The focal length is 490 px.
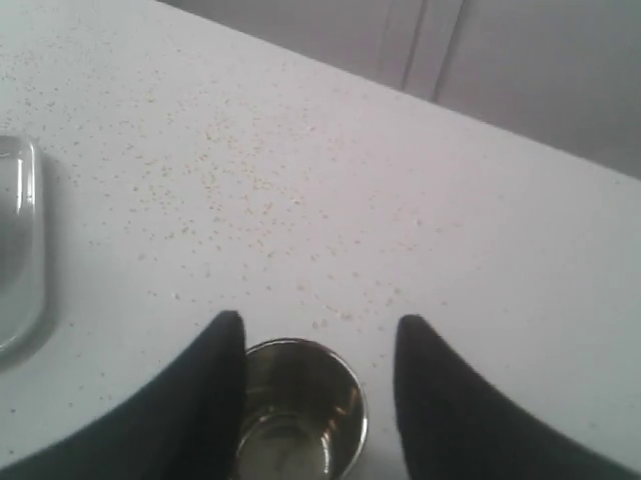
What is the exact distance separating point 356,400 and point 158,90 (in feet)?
1.162

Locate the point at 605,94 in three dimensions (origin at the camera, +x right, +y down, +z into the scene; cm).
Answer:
(45.9, -20.2, 80.1)

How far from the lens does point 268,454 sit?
251 mm

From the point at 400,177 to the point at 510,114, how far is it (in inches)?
23.04

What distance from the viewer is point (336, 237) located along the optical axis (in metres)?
0.358

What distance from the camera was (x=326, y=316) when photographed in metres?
0.316

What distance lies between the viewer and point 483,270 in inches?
13.70

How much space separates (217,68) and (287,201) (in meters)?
0.189

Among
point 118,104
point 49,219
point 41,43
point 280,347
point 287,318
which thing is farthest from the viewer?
point 41,43

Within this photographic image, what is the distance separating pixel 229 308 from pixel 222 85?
24.2 cm

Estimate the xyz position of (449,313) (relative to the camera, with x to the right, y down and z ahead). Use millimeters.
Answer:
(85, 61, 324)

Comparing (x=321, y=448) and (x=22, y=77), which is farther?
(x=22, y=77)

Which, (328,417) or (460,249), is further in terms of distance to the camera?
(460,249)

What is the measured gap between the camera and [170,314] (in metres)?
0.310

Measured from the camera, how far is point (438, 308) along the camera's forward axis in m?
0.326

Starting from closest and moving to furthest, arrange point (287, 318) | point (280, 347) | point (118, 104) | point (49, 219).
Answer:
1. point (280, 347)
2. point (287, 318)
3. point (49, 219)
4. point (118, 104)

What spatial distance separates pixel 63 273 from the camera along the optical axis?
1.062ft

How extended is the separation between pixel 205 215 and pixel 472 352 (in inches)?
8.10

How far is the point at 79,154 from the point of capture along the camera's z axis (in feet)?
1.300

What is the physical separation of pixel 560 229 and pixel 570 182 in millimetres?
57

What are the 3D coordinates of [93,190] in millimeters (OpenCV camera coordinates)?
(-169, -22, 372)

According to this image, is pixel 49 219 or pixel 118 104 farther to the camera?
pixel 118 104

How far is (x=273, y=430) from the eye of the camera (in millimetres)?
256
